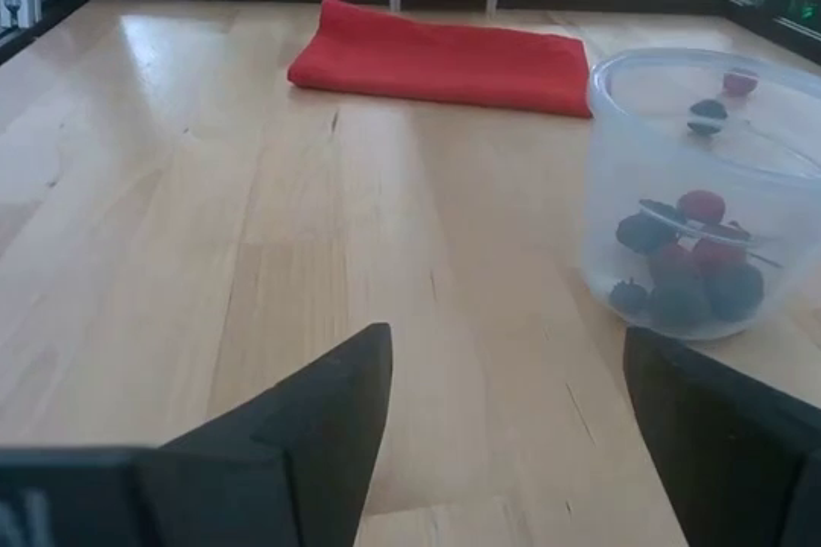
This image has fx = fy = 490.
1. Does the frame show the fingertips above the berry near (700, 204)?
Nope.
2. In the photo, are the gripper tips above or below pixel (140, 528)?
Above.
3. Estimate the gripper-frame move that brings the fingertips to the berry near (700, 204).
2.5 inches right, 0.8 inches up, 2.4 inches forward.
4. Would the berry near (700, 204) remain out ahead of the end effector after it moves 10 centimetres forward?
Nope.
